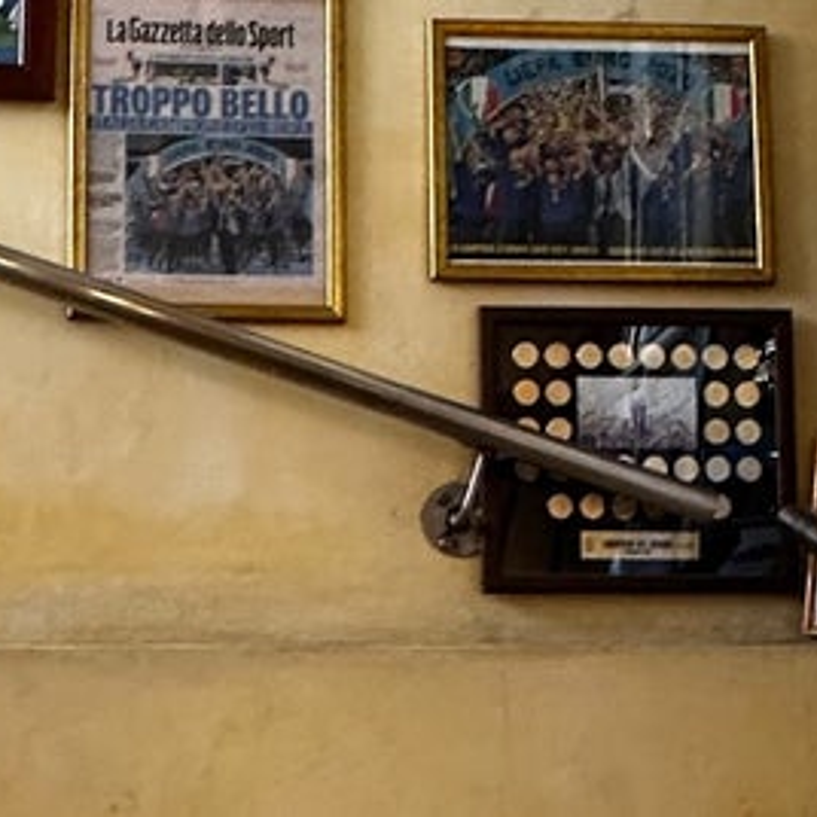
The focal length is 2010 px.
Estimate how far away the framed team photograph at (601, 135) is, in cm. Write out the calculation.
Endpoints: (428, 150), (769, 150)
True size ≈ 36.6 cm
Apparent size = 769 - 428 = 341 px
Distance from the camera = focal length * true size / apparent size = 2010 * 36.6 / 341 = 215.7 cm
